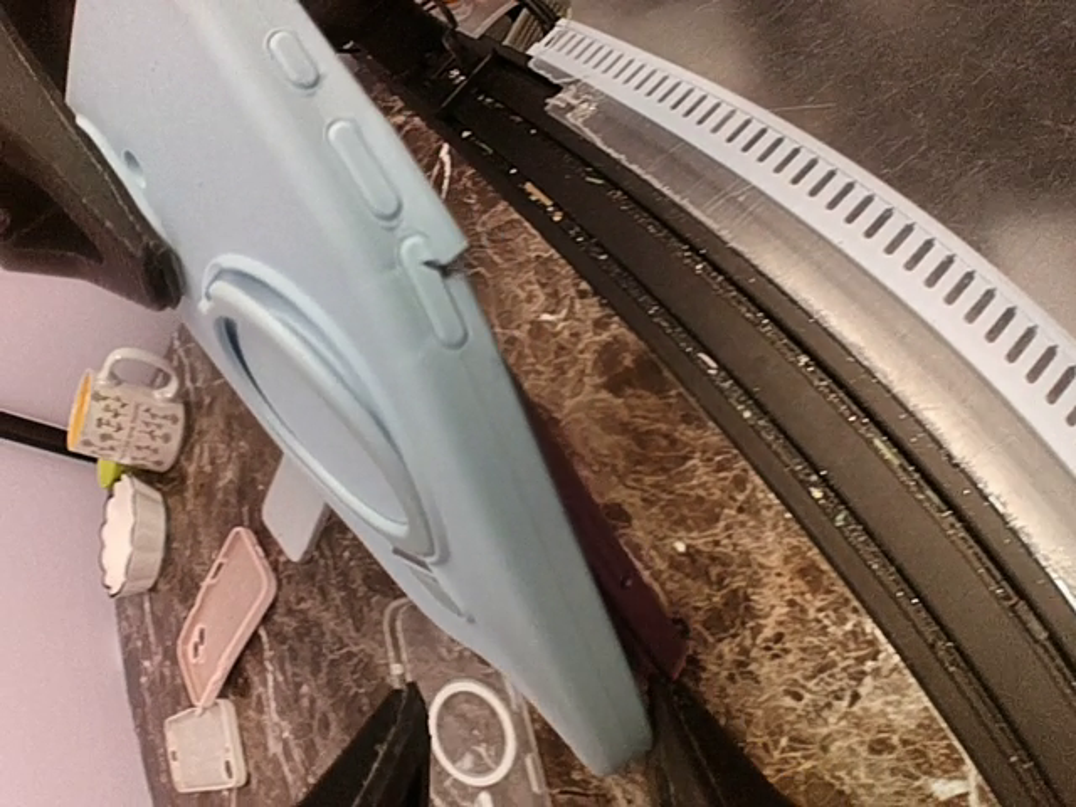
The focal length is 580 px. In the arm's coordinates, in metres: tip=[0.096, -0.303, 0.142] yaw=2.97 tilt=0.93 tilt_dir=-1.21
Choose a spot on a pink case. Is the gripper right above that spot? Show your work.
Pink case: at (237, 592)
Spot straight below the gripper: (735, 642)
Error right in the picture ≈ -0.363 m
Error up in the picture ≈ 0.018 m
Picture right, in the arm's axes = (cos(yaw), sin(yaw)) = (cos(2.97), sin(2.97)) = (-0.985, 0.171)
Picture up, in the arm's axes = (-sin(yaw), cos(yaw)) = (-0.171, -0.985)
Move = error right × picture right + error up × picture up = -0.363 × (-0.985, 0.171) + 0.018 × (-0.171, -0.985) = (0.354, -0.080) m
New position = tip + move = (0.096, -0.303) + (0.354, -0.080) = (0.450, -0.383) m
Length of the move = √(0.354² + (-0.080)²) = 0.363 m
Lined up (within 0.02 m)? 0.363 ≥ 0.02, so no
